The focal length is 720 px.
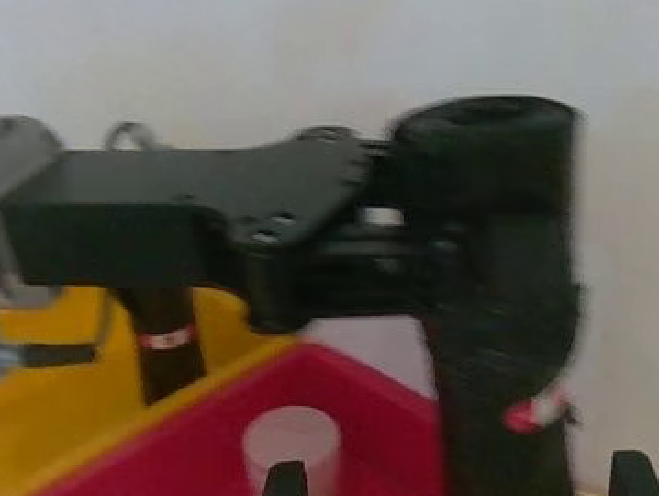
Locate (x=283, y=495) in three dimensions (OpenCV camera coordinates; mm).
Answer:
(-10, 56, 162)

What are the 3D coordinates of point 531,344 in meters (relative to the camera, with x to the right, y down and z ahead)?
(0.054, 0.026, 0.187)

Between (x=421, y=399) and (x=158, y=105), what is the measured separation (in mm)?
269

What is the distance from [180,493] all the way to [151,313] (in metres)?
0.111

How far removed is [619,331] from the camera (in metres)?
0.319

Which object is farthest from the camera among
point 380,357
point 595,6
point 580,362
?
point 380,357

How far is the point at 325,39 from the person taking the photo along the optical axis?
1.279 ft

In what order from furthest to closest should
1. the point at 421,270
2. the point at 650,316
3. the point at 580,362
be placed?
the point at 580,362 > the point at 650,316 > the point at 421,270

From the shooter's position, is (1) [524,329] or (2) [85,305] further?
(2) [85,305]

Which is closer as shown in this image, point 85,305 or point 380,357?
point 380,357

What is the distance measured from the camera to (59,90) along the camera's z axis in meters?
0.614

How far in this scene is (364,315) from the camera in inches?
6.95

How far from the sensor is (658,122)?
0.275 metres

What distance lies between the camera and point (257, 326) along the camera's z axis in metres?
0.177

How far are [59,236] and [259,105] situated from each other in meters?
0.262

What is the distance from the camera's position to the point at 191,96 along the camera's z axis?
1.611ft

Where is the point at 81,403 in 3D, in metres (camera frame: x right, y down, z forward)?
(-0.174, 0.111, 0.530)

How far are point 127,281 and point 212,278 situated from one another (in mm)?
23

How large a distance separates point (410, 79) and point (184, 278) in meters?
0.198

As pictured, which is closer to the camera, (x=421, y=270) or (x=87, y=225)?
(x=421, y=270)

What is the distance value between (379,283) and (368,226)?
0.016 meters

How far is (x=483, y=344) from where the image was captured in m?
0.189

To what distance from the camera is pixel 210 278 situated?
0.651 ft
